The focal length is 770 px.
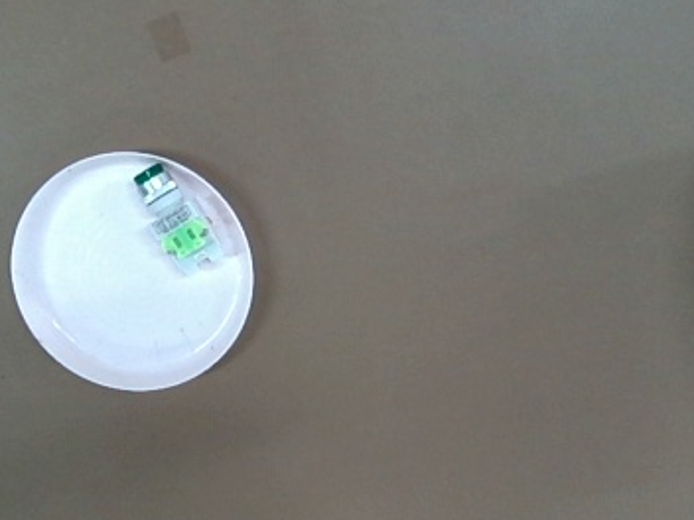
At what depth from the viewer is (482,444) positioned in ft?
2.04

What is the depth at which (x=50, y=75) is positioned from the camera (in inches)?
22.22

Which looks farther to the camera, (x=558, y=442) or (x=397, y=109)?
(x=558, y=442)

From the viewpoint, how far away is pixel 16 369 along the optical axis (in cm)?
60.2

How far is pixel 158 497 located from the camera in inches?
24.55

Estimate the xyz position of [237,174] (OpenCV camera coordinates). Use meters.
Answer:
(-0.084, -0.064, 0.580)

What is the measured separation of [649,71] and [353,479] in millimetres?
387

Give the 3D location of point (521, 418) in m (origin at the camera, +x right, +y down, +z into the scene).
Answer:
(0.140, 0.128, 0.617)

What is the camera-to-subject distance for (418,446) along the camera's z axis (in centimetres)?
62.0

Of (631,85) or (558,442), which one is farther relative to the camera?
(558,442)

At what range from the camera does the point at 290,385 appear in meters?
0.61

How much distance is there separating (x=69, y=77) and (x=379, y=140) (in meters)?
0.23

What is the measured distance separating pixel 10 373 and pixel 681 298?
535 mm

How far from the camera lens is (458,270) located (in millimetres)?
596

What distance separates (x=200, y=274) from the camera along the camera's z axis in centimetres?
58.9

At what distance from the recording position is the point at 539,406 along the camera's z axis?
616 mm

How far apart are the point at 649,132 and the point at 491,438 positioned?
0.866ft

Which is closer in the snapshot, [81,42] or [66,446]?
[81,42]

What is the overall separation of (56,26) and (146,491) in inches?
14.73

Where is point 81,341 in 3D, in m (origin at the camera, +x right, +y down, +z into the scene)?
(-0.212, 0.066, 0.597)

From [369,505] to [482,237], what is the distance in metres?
0.24
